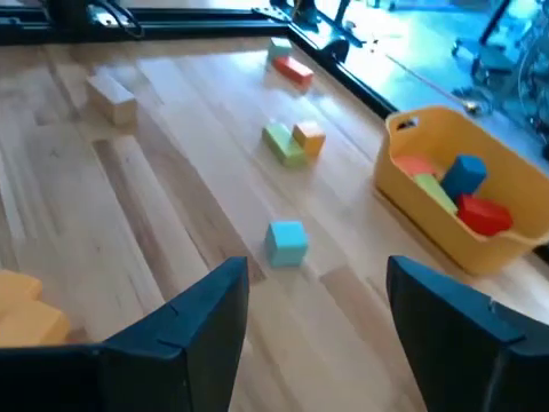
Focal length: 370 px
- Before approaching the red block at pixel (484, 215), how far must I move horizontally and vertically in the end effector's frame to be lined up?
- Right by 211 millimeters and down by 101 millimeters.
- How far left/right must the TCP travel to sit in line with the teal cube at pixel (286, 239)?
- Left by 12 millimeters.
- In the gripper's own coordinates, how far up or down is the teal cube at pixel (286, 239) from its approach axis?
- Down by 87 millimeters.
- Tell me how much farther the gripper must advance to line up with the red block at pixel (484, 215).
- 293 millimeters.
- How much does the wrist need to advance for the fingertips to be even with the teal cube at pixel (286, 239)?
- 202 millimeters.
